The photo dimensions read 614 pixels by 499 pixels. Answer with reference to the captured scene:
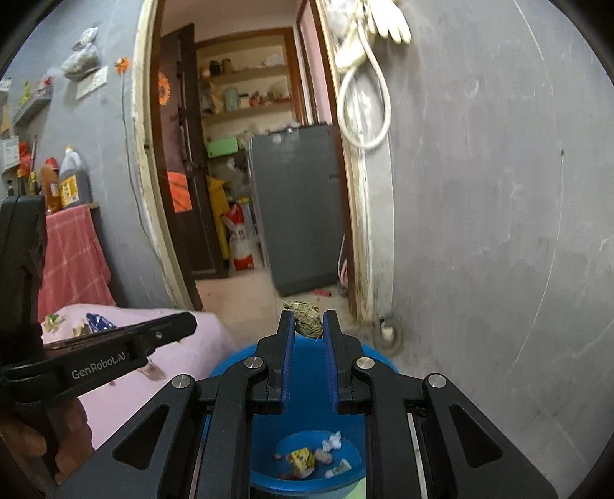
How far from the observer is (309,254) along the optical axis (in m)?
1.209

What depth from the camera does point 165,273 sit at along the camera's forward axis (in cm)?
73.7

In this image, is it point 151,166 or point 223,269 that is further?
point 223,269

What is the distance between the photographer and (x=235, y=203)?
1.637 metres

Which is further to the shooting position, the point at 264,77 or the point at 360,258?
the point at 264,77

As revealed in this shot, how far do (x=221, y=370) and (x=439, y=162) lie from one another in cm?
63.1

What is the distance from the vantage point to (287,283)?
4.065 feet

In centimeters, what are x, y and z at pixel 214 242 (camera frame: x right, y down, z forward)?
(-61.7, -9.1, 153.7)

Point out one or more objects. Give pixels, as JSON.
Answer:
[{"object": "wad", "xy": [306, 322]}]

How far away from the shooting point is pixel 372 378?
6.8 cm

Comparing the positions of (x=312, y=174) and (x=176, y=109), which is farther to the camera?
(x=176, y=109)

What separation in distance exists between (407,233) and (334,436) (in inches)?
24.54

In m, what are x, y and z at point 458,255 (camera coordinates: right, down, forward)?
(0.376, -0.002, 0.491)

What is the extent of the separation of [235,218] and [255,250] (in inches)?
10.81

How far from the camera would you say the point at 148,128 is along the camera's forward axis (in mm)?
589

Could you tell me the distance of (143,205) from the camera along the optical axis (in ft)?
2.121

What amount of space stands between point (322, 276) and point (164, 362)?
1053mm

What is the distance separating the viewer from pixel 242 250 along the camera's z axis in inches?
64.37
